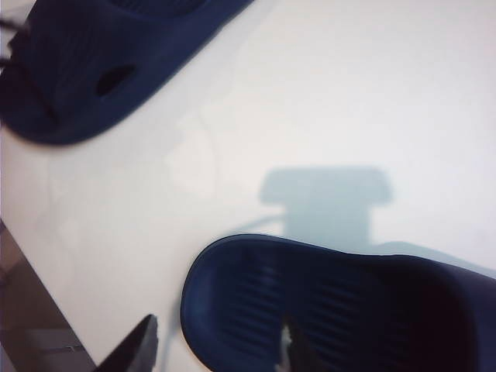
The planar move that aligns the end effector with the slipper at 90,60 is 4.6in left and 0.9in up.
Seen from the wrist camera, the rougher ridged footbed at 373,313 is offset from the fingertips by 3.0in right.
Along where the gripper points, the separation between its tips and the slipper at 90,60 is 8.2in.
The rougher ridged footbed at 373,313 is at a depth of 7.9in.
